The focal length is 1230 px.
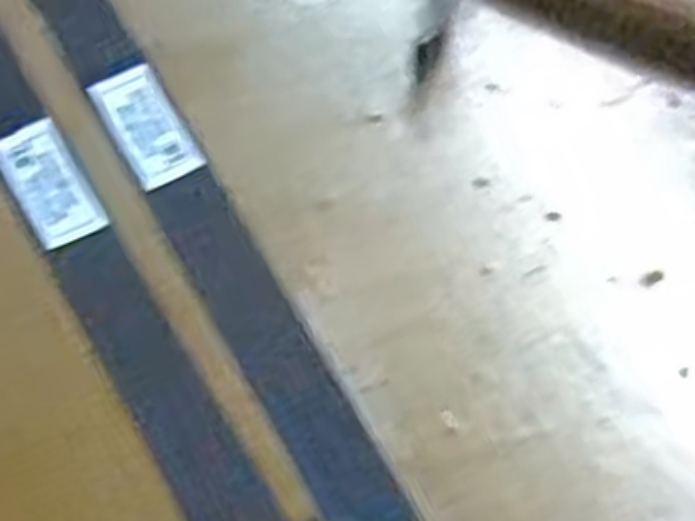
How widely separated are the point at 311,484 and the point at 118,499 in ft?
0.191

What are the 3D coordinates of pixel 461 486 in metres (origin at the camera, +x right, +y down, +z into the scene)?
(0.034, 0.068, 0.367)

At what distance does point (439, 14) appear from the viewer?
44.5 cm

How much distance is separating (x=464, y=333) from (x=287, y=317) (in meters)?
0.057

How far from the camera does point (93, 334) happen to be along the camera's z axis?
0.396 meters

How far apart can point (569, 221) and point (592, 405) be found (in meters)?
0.066

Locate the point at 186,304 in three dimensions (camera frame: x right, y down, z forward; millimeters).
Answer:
(-52, 14, 400)

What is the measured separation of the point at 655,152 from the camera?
0.417m

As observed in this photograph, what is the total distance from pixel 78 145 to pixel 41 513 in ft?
0.423

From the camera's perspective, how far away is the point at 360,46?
44.1 centimetres

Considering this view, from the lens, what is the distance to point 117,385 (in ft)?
1.268

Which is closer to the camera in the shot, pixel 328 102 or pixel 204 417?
pixel 204 417

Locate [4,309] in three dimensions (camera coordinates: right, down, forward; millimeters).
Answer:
(-111, 16, 399)

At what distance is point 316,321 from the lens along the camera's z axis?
1.297ft

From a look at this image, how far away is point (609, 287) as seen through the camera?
0.399m

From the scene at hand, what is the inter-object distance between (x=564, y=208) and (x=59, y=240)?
16.8 cm

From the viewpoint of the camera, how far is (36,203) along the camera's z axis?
16.33 inches

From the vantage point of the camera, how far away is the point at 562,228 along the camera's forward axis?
1.352 feet

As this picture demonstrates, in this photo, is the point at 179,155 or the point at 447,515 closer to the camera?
the point at 447,515

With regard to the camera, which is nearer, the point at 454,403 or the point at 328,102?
the point at 454,403

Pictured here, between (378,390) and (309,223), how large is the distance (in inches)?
2.57
